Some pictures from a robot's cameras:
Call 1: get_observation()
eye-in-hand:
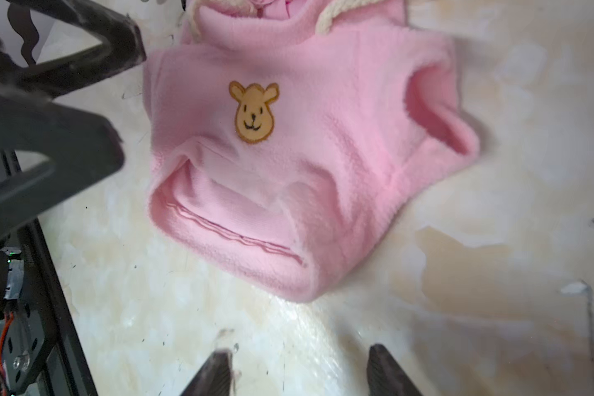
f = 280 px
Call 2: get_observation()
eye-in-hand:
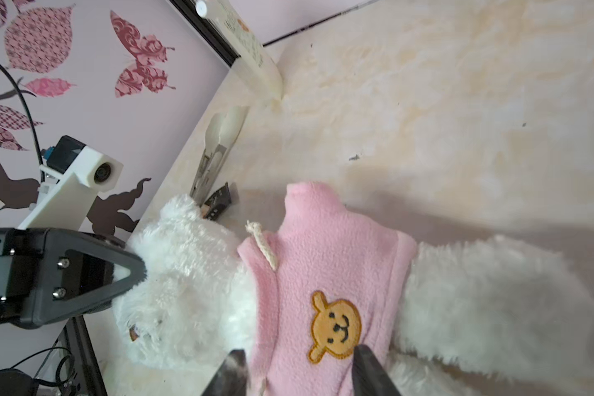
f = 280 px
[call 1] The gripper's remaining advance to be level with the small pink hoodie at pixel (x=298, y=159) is 7.1 centimetres.
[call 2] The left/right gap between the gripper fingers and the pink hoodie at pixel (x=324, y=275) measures 1.8 centimetres right.
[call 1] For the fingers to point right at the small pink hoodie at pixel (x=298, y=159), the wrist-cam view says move up.
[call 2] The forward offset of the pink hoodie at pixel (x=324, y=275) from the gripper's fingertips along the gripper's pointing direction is 7.1 centimetres.
